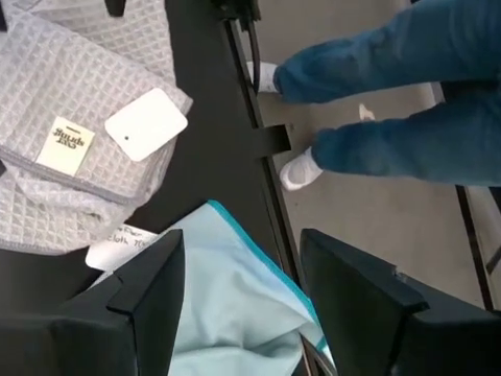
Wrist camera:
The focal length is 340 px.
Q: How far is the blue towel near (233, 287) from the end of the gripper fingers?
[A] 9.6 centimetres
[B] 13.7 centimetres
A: B
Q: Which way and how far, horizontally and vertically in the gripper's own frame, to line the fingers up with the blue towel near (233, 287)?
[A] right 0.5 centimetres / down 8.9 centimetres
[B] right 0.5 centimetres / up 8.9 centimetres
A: A
